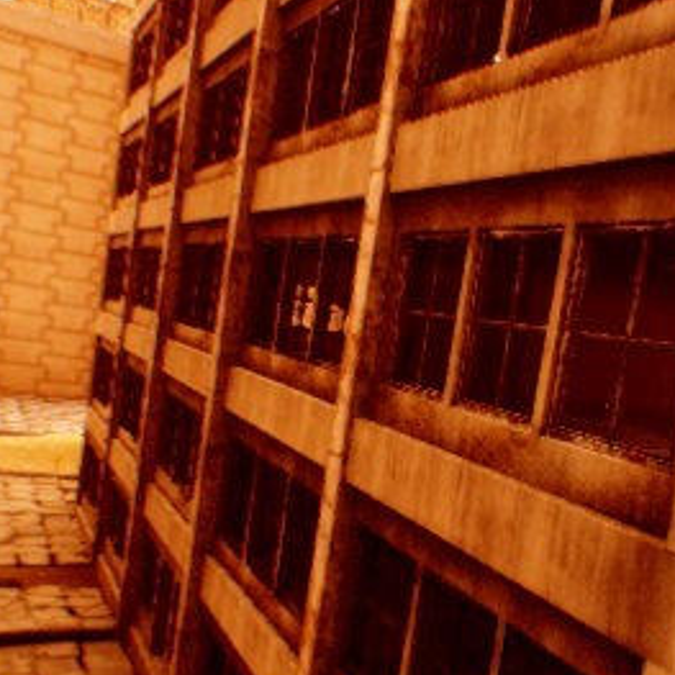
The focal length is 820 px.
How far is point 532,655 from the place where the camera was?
10.4 m

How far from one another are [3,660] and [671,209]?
51.8ft

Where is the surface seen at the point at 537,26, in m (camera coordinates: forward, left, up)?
(12.02, -2.96, 4.45)

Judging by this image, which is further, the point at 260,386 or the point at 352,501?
the point at 260,386

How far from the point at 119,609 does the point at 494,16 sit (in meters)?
14.0

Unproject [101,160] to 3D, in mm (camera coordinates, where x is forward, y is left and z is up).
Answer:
(46434, 11450, 8729)

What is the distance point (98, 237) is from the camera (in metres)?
46.6

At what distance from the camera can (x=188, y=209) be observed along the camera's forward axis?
17.4 m

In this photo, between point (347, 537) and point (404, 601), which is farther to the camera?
point (404, 601)

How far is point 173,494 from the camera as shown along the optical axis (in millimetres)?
16367

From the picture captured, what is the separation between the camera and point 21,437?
36.0m

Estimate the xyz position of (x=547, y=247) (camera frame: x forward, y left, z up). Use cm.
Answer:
(1251, -329, 137)

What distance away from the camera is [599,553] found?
4888 millimetres

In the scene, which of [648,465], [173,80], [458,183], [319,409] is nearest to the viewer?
[648,465]

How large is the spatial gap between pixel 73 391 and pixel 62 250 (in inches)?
286

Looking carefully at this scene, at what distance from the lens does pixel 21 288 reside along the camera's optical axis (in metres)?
45.6

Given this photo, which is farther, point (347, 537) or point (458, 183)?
point (347, 537)

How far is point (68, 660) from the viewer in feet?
55.4

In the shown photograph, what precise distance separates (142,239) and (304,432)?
13802 mm

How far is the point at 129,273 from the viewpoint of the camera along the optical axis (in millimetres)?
22596

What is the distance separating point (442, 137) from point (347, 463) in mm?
3415

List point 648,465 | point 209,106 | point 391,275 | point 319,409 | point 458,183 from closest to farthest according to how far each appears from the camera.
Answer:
point 648,465 → point 458,183 → point 391,275 → point 319,409 → point 209,106

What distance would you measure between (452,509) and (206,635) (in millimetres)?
8044
